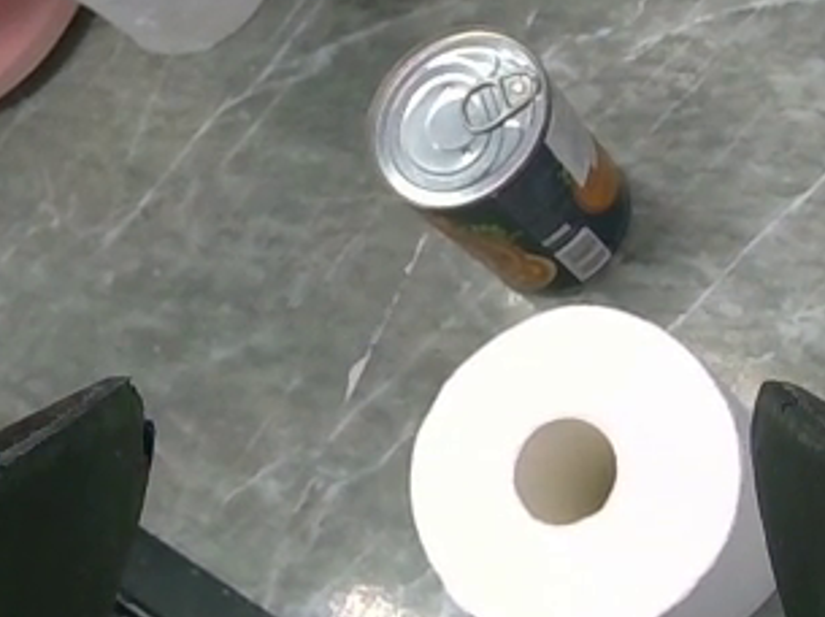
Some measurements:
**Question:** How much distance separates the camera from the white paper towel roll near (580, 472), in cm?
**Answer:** 35.3 cm.

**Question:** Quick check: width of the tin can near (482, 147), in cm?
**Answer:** 6.7 cm.

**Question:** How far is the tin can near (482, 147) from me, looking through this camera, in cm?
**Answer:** 38.7 cm.

